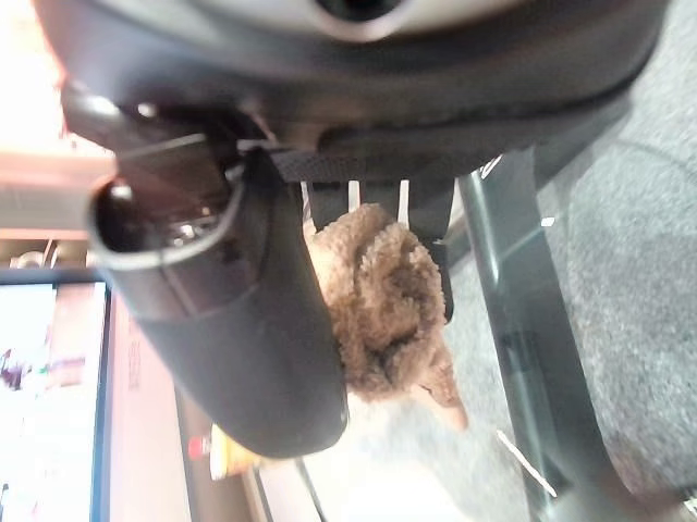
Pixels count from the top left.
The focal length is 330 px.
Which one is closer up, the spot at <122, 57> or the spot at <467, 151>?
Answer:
the spot at <122, 57>
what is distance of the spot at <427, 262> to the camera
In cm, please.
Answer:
around 9.1 centimetres
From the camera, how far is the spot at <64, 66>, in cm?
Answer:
around 4.1 centimetres
